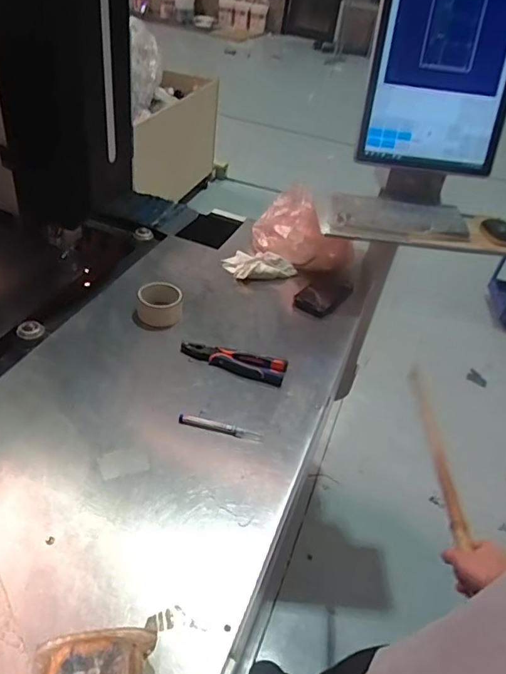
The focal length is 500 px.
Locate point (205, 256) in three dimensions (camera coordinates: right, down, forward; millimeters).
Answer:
(-110, -188, 1179)

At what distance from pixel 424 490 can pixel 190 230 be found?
1135 mm

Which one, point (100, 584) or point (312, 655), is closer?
point (100, 584)

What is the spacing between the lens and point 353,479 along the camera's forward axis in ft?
5.573

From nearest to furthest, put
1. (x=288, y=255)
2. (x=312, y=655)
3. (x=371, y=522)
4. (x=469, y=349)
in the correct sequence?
(x=288, y=255)
(x=312, y=655)
(x=371, y=522)
(x=469, y=349)

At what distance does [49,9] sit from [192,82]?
1900mm

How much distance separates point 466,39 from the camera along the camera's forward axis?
41.66 inches

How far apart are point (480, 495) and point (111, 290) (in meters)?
1.443

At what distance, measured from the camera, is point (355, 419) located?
185.0cm

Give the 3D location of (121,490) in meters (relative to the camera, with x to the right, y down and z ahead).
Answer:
(-0.182, 0.212, 0.680)

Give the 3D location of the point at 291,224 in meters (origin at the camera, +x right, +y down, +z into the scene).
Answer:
(0.087, -0.253, 1.146)

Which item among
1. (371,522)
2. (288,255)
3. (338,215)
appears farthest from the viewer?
(371,522)

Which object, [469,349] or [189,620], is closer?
[189,620]

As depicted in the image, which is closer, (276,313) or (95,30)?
(95,30)

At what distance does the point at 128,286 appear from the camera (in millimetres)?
1059

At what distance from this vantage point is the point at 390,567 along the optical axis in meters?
1.498

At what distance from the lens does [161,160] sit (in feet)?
8.439

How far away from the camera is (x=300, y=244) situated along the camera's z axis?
1123mm

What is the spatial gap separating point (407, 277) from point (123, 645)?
1933 mm

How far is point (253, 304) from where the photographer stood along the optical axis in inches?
41.07

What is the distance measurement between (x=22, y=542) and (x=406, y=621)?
1.183 meters

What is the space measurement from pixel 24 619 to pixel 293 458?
40.4 centimetres

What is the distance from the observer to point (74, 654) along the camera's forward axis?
492 millimetres
